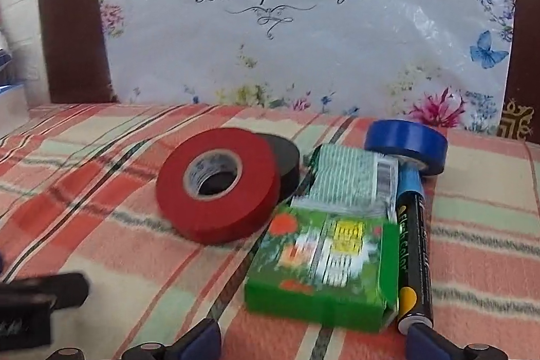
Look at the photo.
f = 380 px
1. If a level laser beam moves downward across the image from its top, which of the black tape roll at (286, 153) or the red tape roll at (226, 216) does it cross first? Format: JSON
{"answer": "the black tape roll"}
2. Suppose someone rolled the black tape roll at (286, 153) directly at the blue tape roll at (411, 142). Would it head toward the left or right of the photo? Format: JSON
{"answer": "right"}
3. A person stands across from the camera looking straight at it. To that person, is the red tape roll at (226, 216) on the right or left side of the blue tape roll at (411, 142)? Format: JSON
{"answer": "right"}
